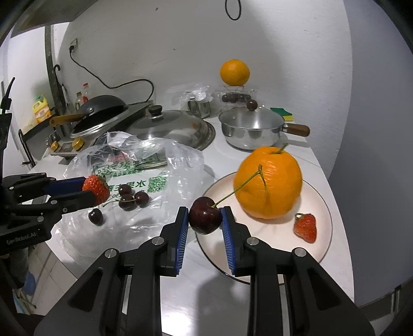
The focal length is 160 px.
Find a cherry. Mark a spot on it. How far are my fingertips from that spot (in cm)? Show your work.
Where the fingertips would meet: pixel (205, 213), depth ≈ 12.9 cm
Cherry: pixel (205, 215), depth ≈ 10.9 cm
Ahead = object depth − fingertip depth = 10.9 − 12.9 = -2.0 cm
Right of the fingertips ≈ 0.0 cm
Down from the fingertips ≈ -0.4 cm
Distance = √(ahead² + right² + down²) = √((-2.0)² + 0.0² + (-0.4)²) = 2.0 cm
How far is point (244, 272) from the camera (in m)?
0.06
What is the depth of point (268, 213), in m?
0.17
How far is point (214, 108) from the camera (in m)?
0.60
